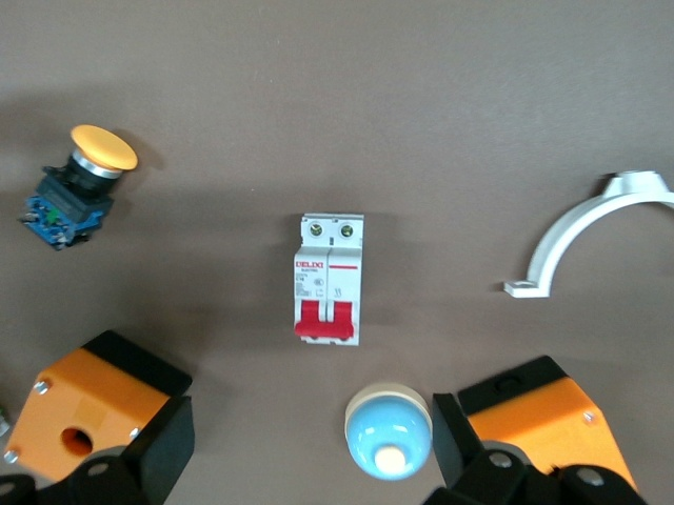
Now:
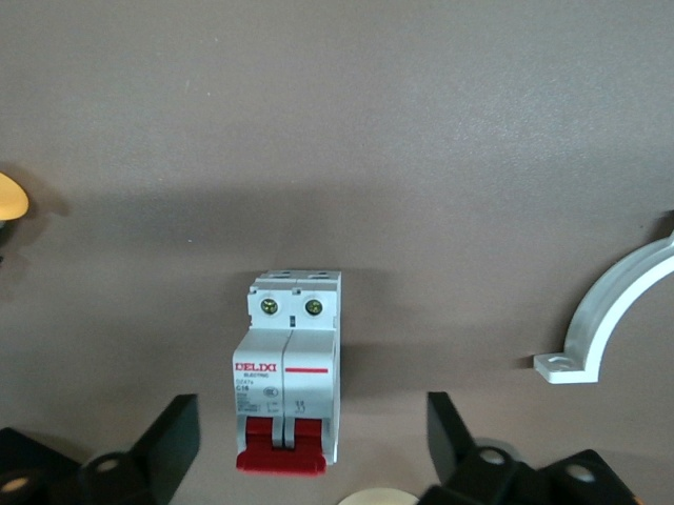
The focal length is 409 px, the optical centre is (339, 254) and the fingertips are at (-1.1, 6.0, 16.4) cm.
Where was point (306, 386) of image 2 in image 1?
[343, 279]
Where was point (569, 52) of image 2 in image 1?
[534, 55]
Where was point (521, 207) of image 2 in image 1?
[498, 169]
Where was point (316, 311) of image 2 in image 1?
[348, 234]
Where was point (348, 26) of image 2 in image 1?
[374, 33]
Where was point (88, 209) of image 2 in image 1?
[178, 165]
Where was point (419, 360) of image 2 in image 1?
[419, 283]
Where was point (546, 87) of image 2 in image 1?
[517, 81]
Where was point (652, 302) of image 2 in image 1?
[592, 241]
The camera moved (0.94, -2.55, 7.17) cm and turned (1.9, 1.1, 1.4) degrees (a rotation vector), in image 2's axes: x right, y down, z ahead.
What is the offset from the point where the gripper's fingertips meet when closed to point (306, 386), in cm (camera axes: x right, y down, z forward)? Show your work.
Match in image 1: (343, 279)
Lens distortion: small
With the camera's turn undone = (343, 279) rotated by (-1.9, -1.1, -1.4) degrees = (336, 293)
Parallax in y = 293 − 386 = -93 px
Pixels from centre = 293 − 254 = 39 px
Depth = (focal length × move down − pixels from centre × move ahead) ÷ parallax = (409 × (-2.55) − 39 × 7.17) ÷ (-93) = (-1042.95 − 279.63) ÷ (-93) = -1322.58 ÷ (-93) = 14.2 cm
Right of the camera = (x − centre x) × depth ÷ focal length = (306 − 339) × 14.2 ÷ 409 = -1.1 cm
Down from the camera = (y − centre y) × depth ÷ focal length = (386 − 254) × 14.2 ÷ 409 = 4.6 cm
From the fingertips = (right, down, depth) − fingertips = (-1.1, 4.6, 14.2) − (-1.1, 6.0, 16.4) = (0.0, -1.4, -2.2) cm
If I closed now, would that point be between the fingertips? maybe
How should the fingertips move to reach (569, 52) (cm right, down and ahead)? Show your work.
Match in image 1: (534, 55)
Lens distortion: small
With the camera's turn undone = (534, 55) rotated by (-1.9, -1.1, -1.4) degrees = (517, 69)
Parallax in x = 517 − 569 = -52 px
Pixels from centre = 517 − 339 = 178 px
Depth = (focal length × move right − pixels from centre × move ahead) ÷ parallax = (409 × 0.94 − 178 × 7.17) ÷ (-52) = (384.46 − 1276.26) ÷ (-52) = -891.8 ÷ (-52) = 17.1 cm
Right of the camera ≈ 9.7 cm
Down from the camera ≈ -8.6 cm
From the fingertips = (right, down, depth) − fingertips = (9.7, -8.6, 17.1) − (-1.1, 6.0, 16.4) = (10.8, -14.6, 0.7) cm
If I closed now, would that point be between the fingertips? no
